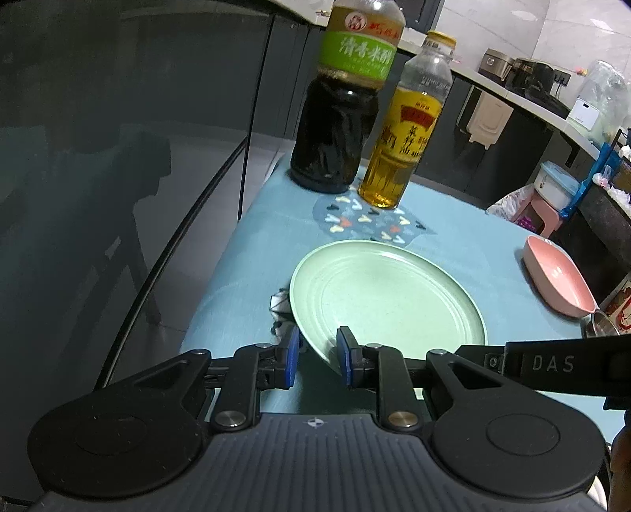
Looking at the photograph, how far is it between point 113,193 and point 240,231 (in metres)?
0.12

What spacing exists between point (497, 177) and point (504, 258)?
1.36 meters

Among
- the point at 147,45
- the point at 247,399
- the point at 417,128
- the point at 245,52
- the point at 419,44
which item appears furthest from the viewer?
the point at 419,44

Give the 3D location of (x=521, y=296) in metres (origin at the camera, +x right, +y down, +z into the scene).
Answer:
(0.239, 0.037, 0.282)

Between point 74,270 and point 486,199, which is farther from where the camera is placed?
point 486,199

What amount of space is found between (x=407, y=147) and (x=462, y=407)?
0.27m

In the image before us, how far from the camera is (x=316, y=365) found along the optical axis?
0.17m

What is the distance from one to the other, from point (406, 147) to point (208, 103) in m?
0.25

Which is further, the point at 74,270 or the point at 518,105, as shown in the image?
the point at 518,105

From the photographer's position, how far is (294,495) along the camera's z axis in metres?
0.04

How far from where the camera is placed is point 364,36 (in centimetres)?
19.5

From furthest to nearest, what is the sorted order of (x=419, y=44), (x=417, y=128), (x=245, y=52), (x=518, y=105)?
1. (x=419, y=44)
2. (x=518, y=105)
3. (x=245, y=52)
4. (x=417, y=128)

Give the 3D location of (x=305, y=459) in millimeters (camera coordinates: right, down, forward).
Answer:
(-2, 38, 48)

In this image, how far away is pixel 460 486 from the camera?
0.122ft

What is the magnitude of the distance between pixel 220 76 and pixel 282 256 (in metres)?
0.28

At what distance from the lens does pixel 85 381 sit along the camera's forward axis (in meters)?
0.18

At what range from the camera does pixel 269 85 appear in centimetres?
64.8

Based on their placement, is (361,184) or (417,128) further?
(361,184)

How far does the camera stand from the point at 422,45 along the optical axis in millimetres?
214

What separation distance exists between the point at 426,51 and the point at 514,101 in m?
1.25

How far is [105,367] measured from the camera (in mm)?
208

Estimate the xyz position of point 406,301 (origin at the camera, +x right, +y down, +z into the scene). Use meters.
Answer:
(0.063, 0.026, 0.197)

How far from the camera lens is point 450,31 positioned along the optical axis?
124.4 cm
